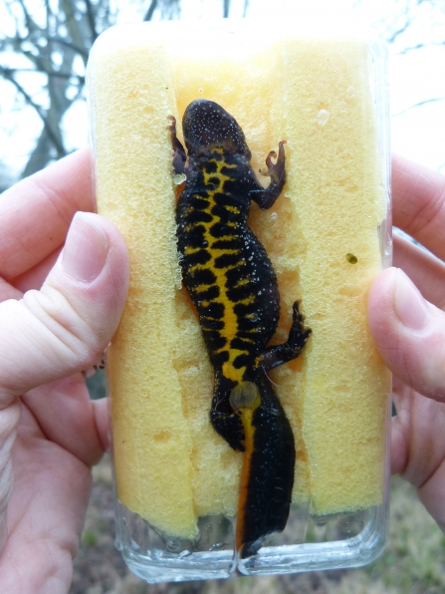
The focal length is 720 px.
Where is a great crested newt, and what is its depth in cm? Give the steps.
Location: (237, 307)
Edges: (205, 100), (257, 550)
Size in pixels = √((257 − 205)² + (550 − 100)²) = 453 px
Actual size ≈ 11.0 cm
Depth = focal length × actual size ÷ size in pixels = 720 × 11.0 ÷ 453 = 17.5 cm
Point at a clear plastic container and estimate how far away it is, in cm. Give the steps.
Location: (303, 263)
Edges: (235, 24), (255, 574)
Size in pixels = √((255 − 235)² + (574 − 24)²) = 550 px
Actual size ≈ 13.8 cm
Depth = focal length × actual size ÷ size in pixels = 720 × 13.8 ÷ 550 = 18.1 cm
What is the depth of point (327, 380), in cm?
18.2
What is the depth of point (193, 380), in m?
0.182
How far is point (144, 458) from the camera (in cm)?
18.5
